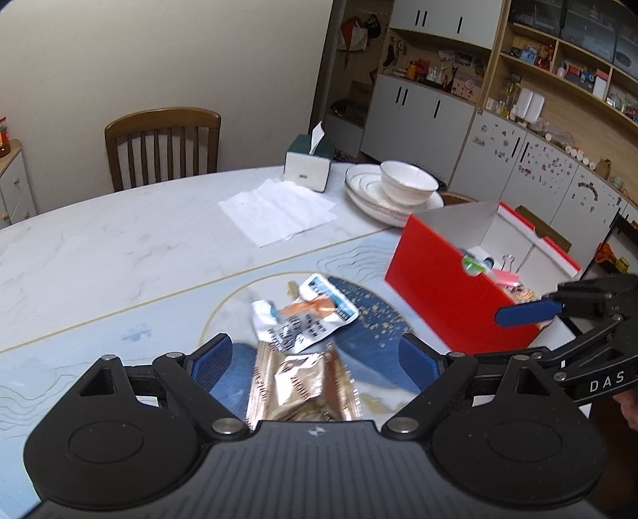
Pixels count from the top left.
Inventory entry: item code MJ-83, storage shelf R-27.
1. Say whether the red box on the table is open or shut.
The red box is open.
2. Compare the depth of the brown foil wrapper at pixel (303, 385) and point (237, 242); which is closer to the camera?
The brown foil wrapper at pixel (303, 385)
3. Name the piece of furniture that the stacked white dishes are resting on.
A dining table
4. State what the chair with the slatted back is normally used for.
It is normally used for sitting on.
5. Compare the white-and-blue snack packet at pixel (305, 315) with point (172, 182): which one is closer to the camera?
The white-and-blue snack packet at pixel (305, 315)
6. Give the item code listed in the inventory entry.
The item code is MJ-83.
7. Tell me the distance from the camera to point (306, 58).
1097 millimeters
8. From the white-and-blue snack packet at pixel (305, 315), how far is the red box at pixel (443, 296)?
163 millimeters
